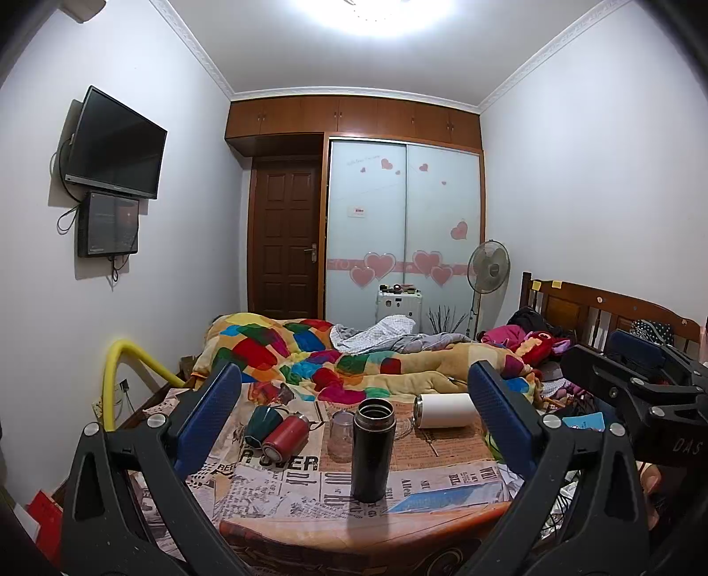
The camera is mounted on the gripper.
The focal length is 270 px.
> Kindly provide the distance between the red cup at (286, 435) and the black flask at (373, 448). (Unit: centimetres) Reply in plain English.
The distance is about 22.6 cm.
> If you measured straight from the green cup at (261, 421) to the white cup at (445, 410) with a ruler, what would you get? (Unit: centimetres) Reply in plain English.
The distance is about 39.7 cm.
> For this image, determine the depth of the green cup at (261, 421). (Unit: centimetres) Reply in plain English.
The camera is 49.5 cm from the green cup at (261, 421).
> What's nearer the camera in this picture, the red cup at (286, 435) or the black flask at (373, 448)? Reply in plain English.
The nearer one is the black flask.
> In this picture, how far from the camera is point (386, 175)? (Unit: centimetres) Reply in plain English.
Approximately 232.0 cm.
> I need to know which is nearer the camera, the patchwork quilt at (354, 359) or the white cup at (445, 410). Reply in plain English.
The white cup is in front.
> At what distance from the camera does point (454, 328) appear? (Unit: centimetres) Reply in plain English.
The camera is 242.3 cm from point (454, 328).
